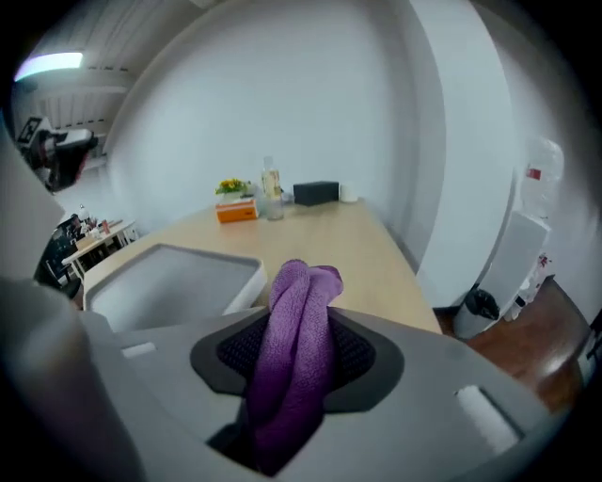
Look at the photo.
### I want to know how far pixel (339, 359) is from the camera. Reply in plain English.
2.8 in or so.

### Report the depth value at pixel (198, 168). Reply in plain English.
38.2 in or so.

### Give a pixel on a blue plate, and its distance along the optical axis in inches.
There isn't a blue plate in this view.

### The cloth — depth? Reply in plain English.
3.2 in.

